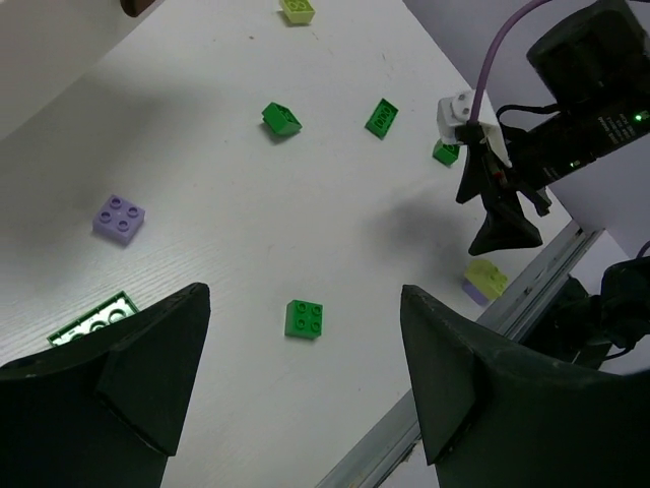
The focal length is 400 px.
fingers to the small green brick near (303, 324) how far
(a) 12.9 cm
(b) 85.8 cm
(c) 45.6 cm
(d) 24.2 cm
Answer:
(d)
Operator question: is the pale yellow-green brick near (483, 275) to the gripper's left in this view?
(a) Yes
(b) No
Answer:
(b)
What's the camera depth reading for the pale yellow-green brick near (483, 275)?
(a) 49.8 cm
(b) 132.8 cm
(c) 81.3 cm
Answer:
(a)
